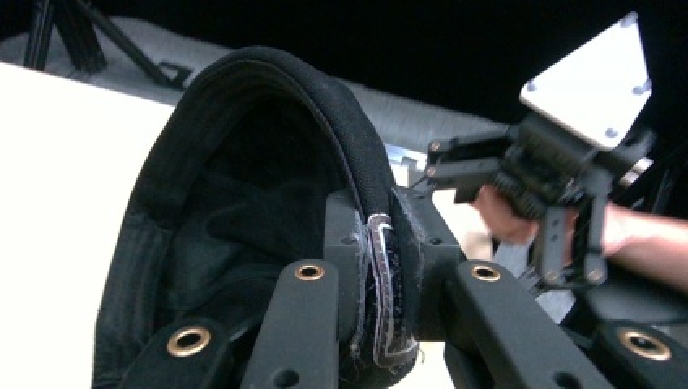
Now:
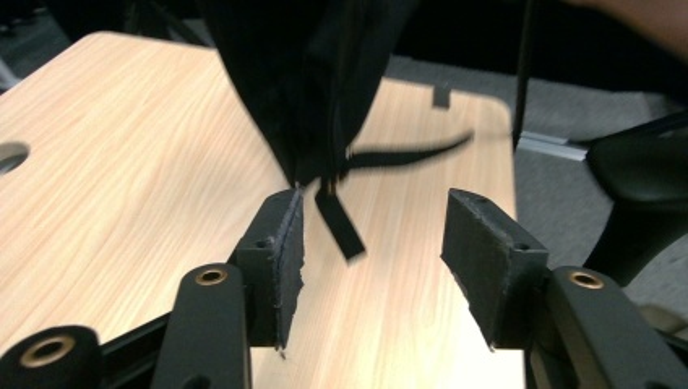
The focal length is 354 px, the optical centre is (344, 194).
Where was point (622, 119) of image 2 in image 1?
hidden
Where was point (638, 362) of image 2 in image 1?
on the gripper
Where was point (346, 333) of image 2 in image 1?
out of view
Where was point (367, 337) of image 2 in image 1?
out of view
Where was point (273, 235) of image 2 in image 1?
on the gripper
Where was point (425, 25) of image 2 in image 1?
[380, 55]
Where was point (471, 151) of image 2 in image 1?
hidden
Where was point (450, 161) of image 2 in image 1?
hidden
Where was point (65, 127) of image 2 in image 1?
out of view
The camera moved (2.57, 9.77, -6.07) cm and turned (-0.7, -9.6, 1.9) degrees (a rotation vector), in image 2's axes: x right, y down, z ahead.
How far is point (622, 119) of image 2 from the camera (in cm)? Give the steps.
In image 1: hidden, so can't triangulate
Depth by eye ~ 159.6 cm
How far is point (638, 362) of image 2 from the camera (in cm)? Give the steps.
In image 1: it moves with the camera, so can't triangulate
Depth by eye ~ 4.9 cm
